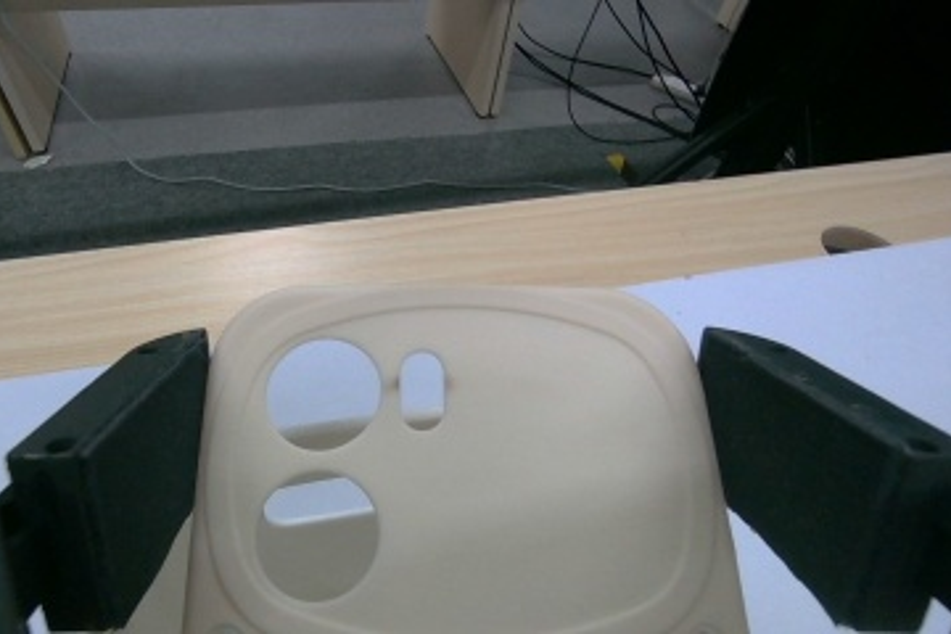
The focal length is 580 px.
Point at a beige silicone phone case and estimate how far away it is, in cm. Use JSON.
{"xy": [521, 511], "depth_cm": 8.6}
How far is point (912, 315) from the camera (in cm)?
30.0
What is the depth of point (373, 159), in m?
1.50
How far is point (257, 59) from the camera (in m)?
1.83
